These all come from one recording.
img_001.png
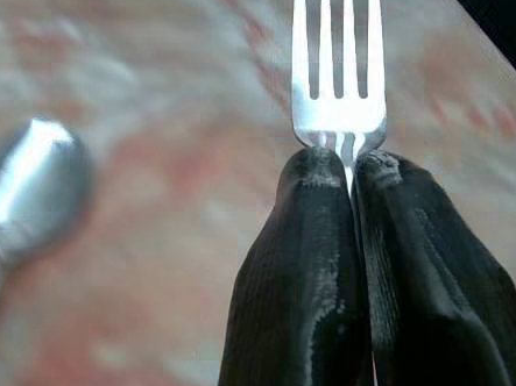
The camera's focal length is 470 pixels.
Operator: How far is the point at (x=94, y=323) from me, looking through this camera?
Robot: 149mm.
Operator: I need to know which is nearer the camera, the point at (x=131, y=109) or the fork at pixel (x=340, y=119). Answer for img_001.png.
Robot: The fork at pixel (x=340, y=119).
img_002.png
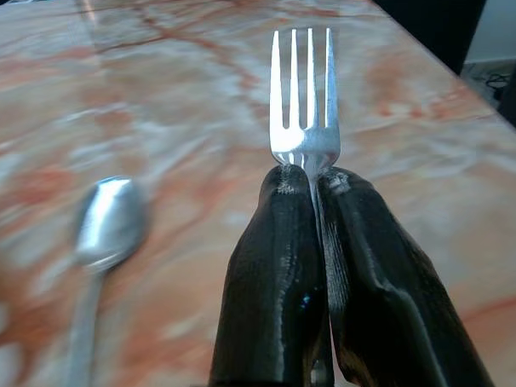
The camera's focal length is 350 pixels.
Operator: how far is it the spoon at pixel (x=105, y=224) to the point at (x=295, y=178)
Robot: 128mm.
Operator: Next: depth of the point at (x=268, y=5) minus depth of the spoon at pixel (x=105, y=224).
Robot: 337mm.
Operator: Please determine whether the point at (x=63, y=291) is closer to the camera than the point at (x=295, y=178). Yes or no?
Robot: No.
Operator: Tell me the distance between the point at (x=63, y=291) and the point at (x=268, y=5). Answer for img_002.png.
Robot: 490mm.
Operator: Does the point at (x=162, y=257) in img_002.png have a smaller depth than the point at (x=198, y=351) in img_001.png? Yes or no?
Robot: No.
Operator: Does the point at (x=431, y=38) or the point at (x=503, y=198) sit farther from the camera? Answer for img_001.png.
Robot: The point at (x=431, y=38).
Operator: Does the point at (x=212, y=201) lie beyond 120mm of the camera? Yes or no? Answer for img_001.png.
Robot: Yes.
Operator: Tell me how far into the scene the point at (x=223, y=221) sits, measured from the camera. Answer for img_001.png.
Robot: 187mm.
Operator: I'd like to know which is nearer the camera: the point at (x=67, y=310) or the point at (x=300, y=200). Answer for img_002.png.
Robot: The point at (x=300, y=200).
